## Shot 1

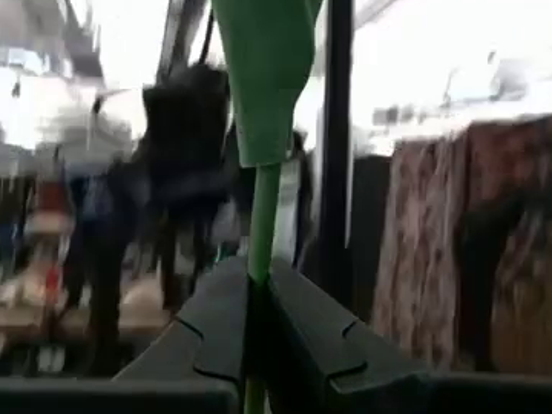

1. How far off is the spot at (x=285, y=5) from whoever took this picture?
about 86 mm
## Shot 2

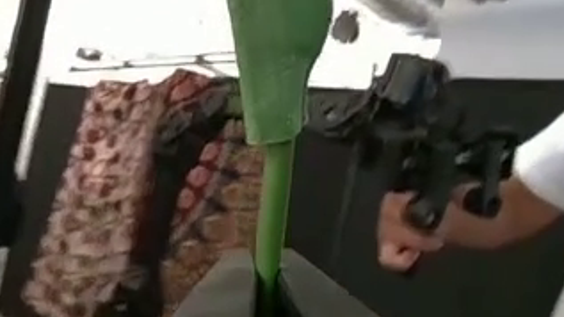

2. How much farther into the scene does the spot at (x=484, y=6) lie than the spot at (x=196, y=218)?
about 705 mm
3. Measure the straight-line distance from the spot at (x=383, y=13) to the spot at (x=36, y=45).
about 3453 mm
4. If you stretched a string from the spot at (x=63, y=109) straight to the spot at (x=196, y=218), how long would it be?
about 1603 mm
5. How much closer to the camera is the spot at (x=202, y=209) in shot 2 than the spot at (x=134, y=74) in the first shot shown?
1900 mm
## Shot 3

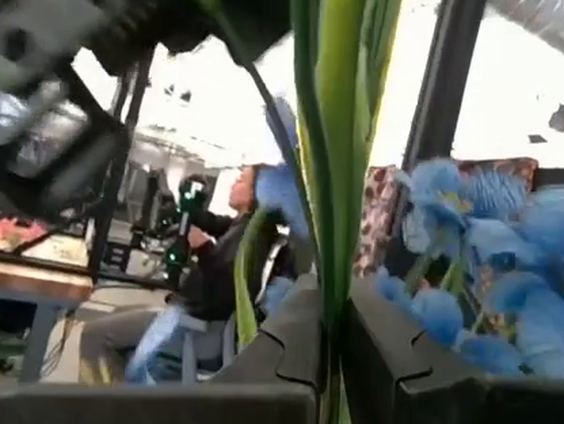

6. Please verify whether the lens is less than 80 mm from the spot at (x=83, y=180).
no
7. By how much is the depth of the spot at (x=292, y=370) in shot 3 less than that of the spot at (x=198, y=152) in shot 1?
312 mm
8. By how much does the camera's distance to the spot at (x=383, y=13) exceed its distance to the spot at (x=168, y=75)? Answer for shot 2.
about 770 mm
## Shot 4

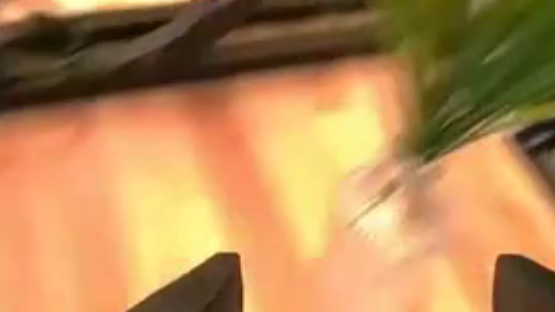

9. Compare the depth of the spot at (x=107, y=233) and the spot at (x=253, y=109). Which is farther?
the spot at (x=253, y=109)
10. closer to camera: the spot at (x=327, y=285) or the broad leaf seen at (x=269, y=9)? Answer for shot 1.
the broad leaf seen at (x=269, y=9)
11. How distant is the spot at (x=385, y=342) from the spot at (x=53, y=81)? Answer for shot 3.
about 85 mm
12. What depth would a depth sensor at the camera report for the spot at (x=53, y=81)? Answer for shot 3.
about 94 mm
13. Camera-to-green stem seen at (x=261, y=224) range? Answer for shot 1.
about 96 mm
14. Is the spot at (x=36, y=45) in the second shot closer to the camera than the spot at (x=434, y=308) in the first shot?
yes
